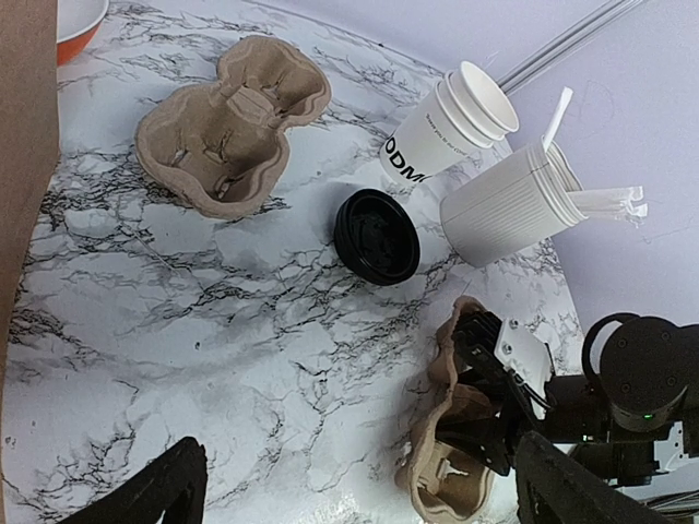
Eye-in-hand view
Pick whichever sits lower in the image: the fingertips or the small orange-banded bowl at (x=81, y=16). the fingertips
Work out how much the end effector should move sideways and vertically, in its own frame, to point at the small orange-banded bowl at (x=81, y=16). left: 0.245 meters, up: 0.203 meters
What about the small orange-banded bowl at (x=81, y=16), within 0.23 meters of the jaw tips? no
